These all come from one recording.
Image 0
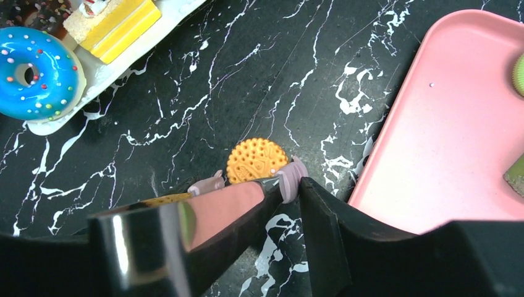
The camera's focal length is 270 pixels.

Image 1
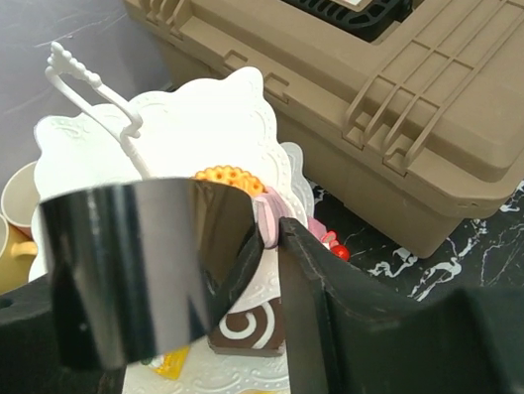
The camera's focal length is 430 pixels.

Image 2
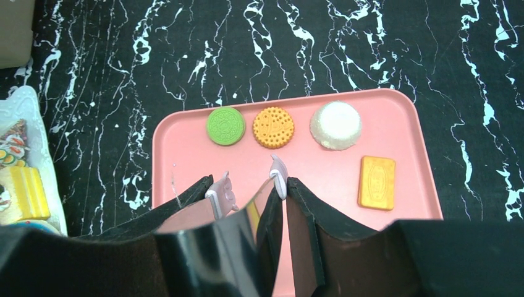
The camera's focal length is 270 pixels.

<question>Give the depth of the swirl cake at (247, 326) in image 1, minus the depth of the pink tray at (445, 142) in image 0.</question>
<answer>0.092 m.</answer>
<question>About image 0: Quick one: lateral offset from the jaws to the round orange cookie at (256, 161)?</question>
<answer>Right by 0.004 m.</answer>
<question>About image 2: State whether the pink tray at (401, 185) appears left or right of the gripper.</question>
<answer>Right.</answer>
